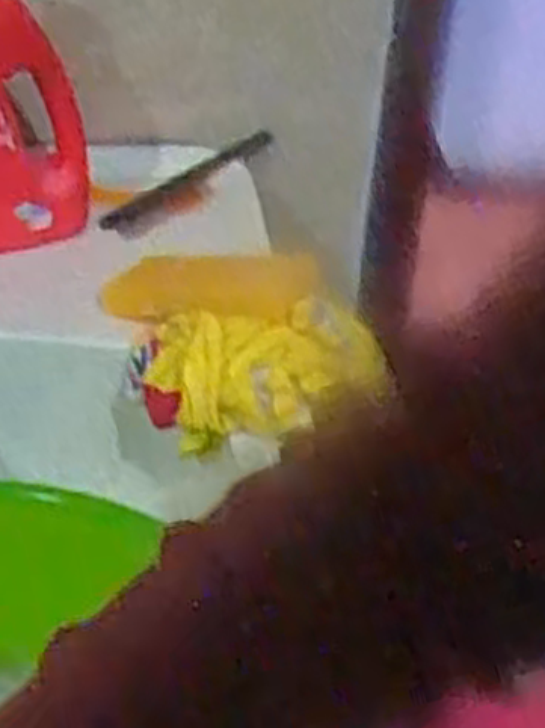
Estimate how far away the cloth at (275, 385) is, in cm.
76.6
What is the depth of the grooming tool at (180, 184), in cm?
94.7
